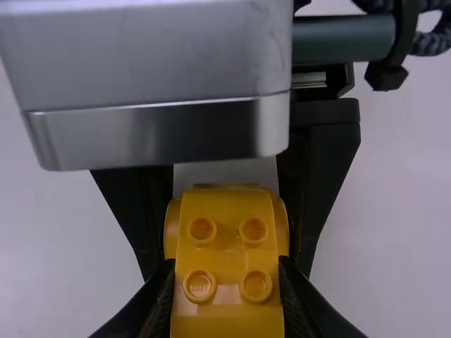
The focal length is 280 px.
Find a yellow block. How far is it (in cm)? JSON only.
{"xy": [230, 229], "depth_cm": 9.2}
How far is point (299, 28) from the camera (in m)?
0.063
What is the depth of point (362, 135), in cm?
18.5
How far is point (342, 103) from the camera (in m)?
0.093
